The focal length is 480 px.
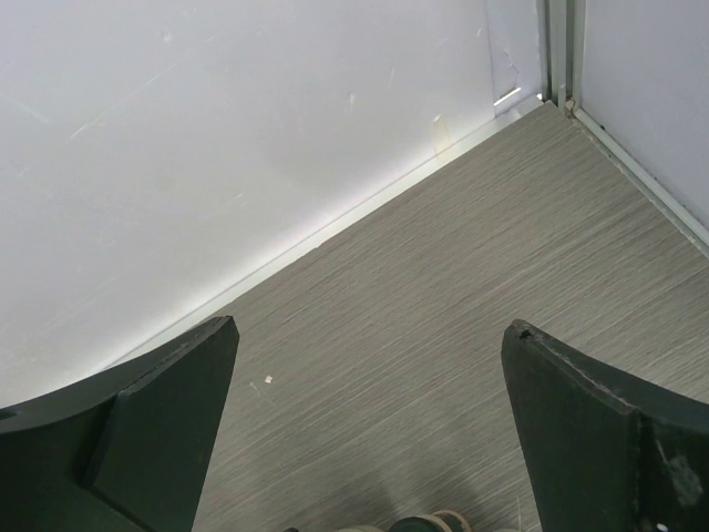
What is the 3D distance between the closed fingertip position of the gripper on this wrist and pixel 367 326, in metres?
0.319

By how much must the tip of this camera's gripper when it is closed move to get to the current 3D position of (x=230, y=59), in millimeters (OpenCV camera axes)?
(-94, -172, 209)

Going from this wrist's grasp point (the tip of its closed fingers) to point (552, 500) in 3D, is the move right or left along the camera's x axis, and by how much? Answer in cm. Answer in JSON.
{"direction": "right", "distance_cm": 4.2}

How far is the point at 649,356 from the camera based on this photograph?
362mm

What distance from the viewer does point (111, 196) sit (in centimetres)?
40.9

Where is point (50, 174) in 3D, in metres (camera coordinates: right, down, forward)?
(-0.232, -0.070, 0.374)

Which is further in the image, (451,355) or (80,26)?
(451,355)

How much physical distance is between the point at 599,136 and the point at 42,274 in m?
0.541

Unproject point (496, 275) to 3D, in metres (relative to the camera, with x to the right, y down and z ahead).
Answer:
(0.131, 0.009, 0.435)

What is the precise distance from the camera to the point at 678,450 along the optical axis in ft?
0.202

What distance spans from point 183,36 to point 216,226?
192mm

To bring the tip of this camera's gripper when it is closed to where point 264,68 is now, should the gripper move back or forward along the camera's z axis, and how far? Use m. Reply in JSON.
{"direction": "forward", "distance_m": 0.224}

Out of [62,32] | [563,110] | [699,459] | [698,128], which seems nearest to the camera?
[699,459]

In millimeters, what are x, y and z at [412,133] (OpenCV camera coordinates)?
(60, -135, 488)

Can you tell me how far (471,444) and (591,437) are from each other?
0.327m

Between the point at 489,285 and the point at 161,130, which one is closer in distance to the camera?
the point at 161,130

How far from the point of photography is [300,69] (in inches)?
15.20

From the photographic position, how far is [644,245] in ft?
1.299

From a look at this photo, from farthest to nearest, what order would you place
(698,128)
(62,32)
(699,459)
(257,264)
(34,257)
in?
(257,264) > (34,257) > (698,128) > (62,32) > (699,459)

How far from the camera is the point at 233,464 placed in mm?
462

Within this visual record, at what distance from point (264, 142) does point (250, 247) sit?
137mm

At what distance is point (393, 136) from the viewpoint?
48.2 cm

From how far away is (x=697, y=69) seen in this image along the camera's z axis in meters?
0.328

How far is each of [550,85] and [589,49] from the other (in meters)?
0.062

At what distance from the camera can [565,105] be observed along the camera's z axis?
1.604ft

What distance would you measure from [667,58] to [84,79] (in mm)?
417

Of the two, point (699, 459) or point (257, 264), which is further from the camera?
point (257, 264)
